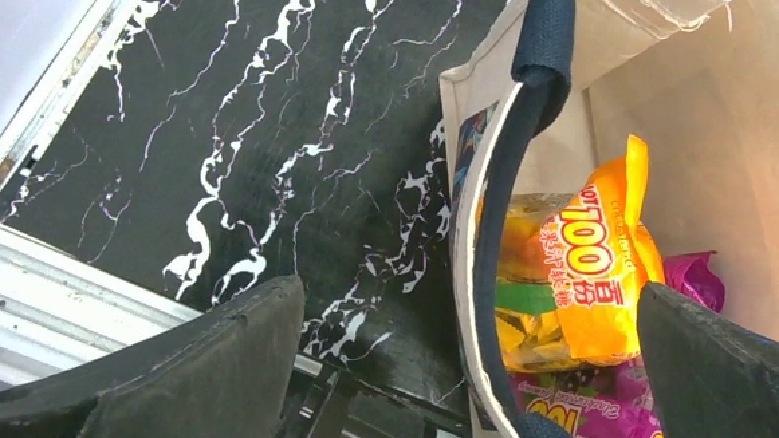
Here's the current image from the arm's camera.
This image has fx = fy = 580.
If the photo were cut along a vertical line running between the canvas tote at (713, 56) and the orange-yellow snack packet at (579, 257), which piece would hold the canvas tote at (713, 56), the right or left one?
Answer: right
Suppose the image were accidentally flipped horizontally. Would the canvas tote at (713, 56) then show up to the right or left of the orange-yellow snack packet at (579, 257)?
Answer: left
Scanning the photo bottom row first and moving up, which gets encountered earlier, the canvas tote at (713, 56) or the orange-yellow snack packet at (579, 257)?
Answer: the orange-yellow snack packet
